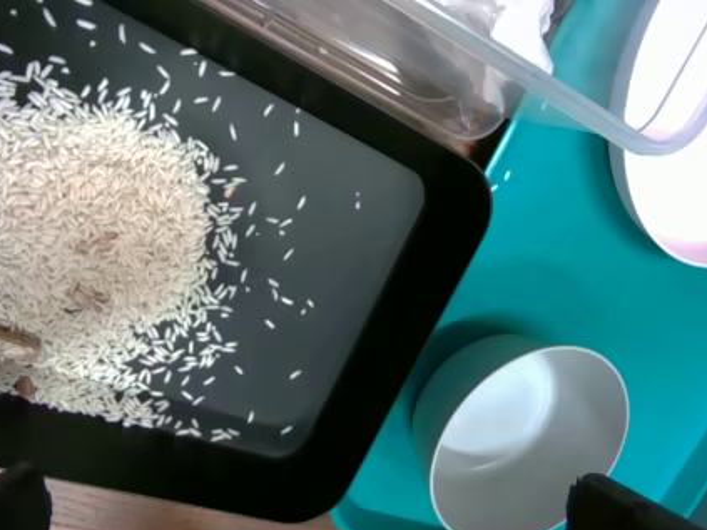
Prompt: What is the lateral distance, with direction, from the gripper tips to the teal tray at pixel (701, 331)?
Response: 26.2 cm right

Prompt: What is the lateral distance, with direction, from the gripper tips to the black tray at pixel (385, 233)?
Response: 3.7 cm right

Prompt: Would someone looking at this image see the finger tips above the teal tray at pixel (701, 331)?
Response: no

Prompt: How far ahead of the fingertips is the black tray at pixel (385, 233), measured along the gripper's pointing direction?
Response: approx. 18.5 cm

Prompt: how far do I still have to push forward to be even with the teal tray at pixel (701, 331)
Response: approx. 24.6 cm

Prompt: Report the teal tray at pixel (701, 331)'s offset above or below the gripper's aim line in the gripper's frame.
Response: 10.5 cm down

